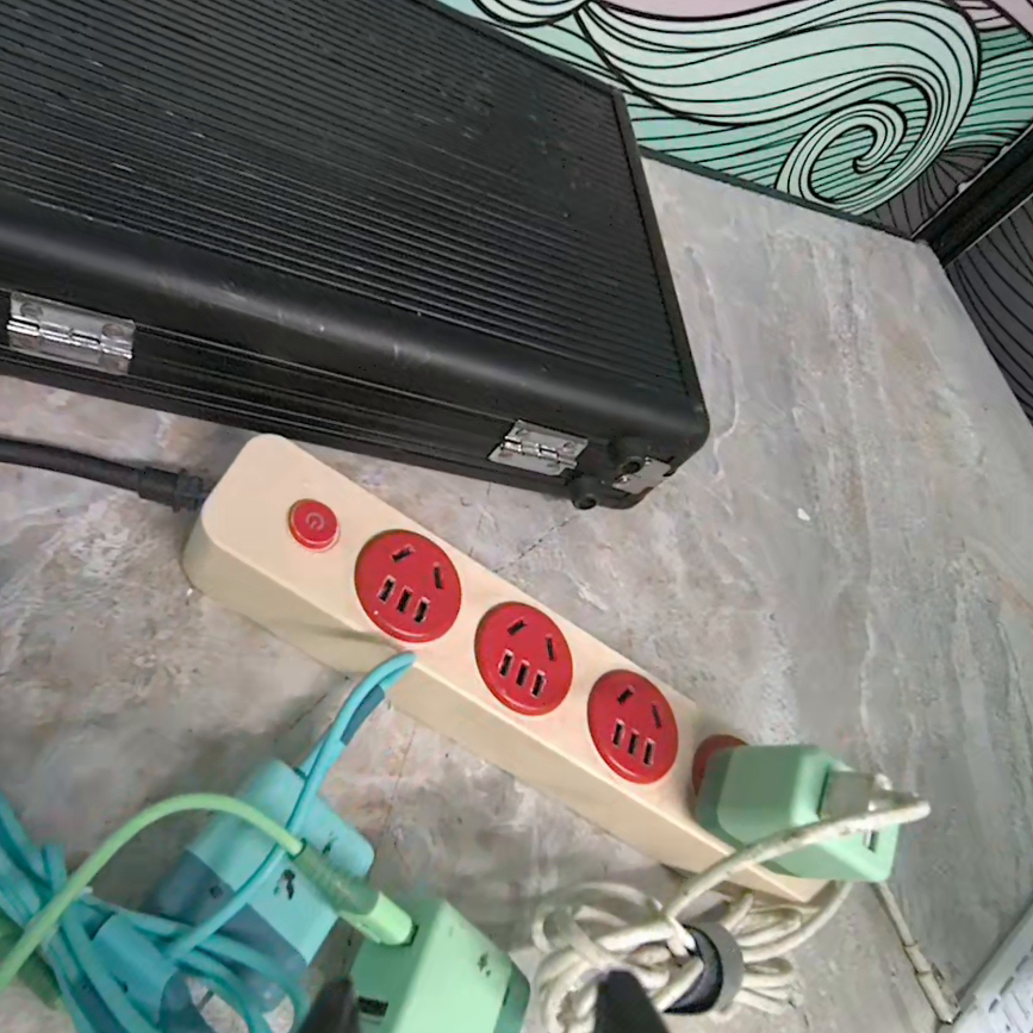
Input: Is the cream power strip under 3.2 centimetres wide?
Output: no
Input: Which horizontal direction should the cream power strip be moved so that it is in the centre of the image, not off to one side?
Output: right
